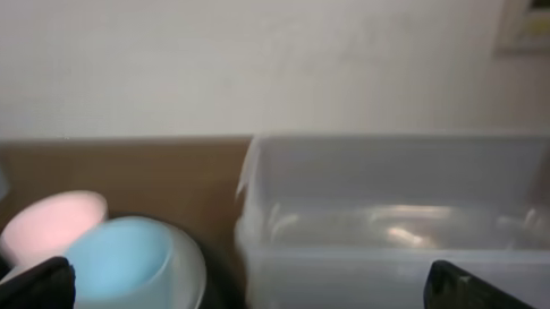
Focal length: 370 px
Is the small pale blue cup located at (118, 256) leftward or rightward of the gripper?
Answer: Left, judging by the image.
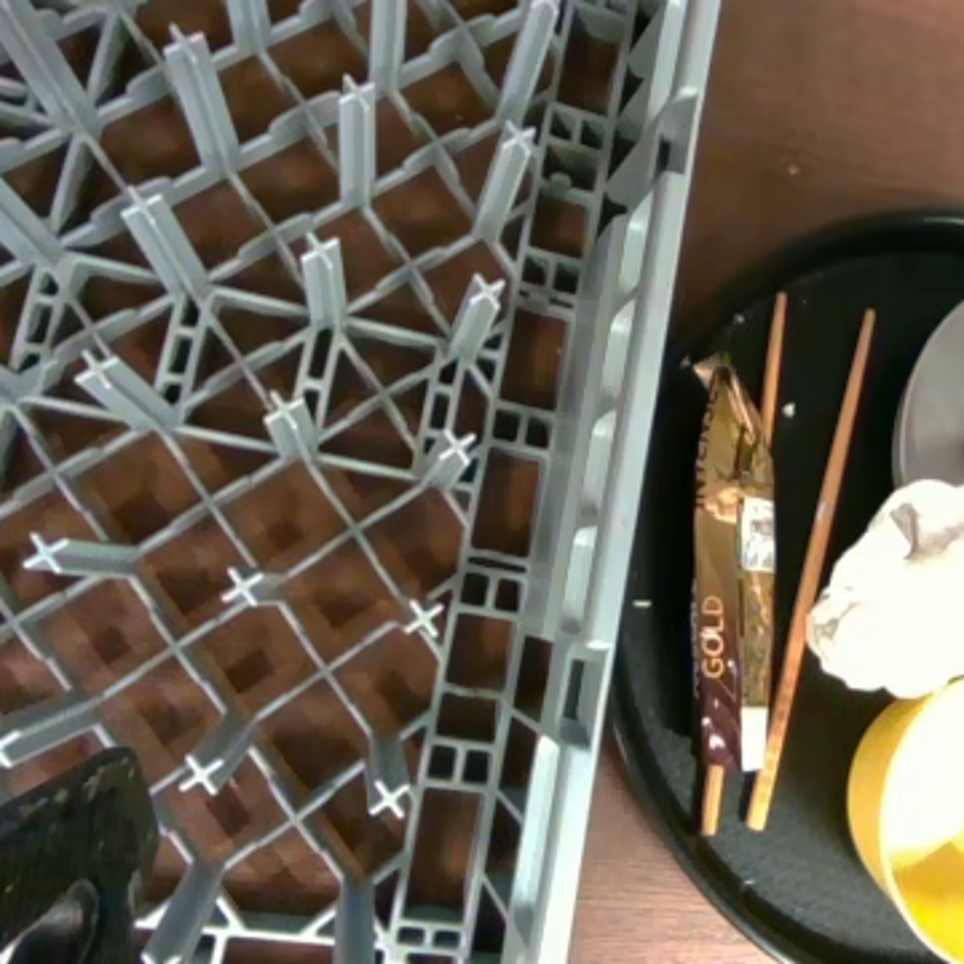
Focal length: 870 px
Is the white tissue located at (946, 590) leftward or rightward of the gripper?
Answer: Right, judging by the image.
